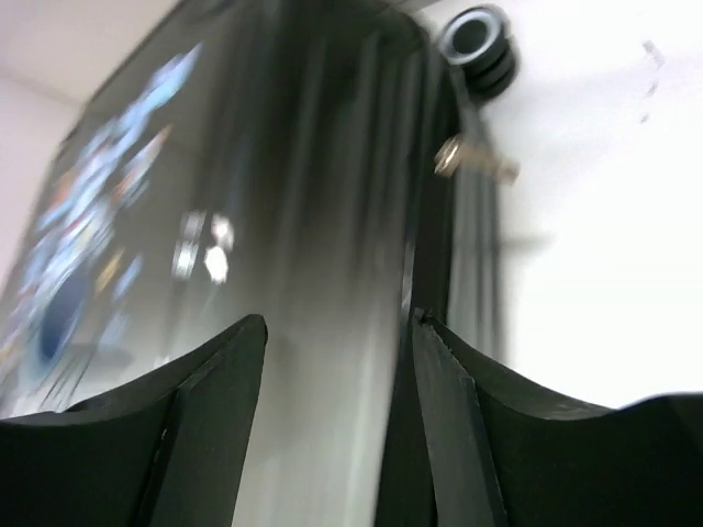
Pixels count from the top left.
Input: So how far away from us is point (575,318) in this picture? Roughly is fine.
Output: I'd estimate 11 inches.
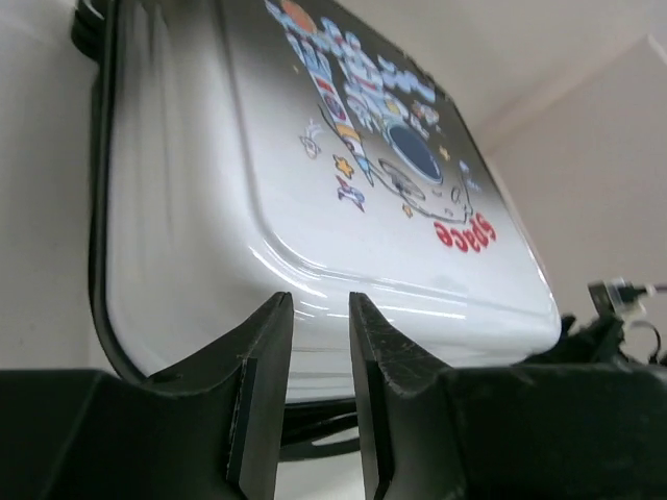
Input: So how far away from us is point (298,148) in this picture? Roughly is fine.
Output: I'd estimate 9 inches.
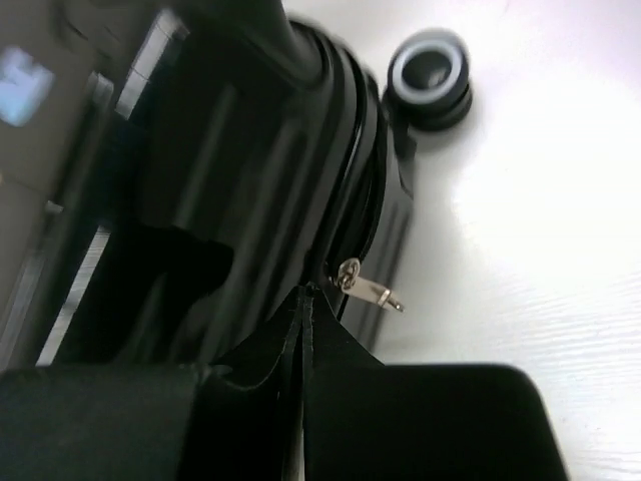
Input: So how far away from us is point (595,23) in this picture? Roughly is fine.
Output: I'd estimate 10 inches.
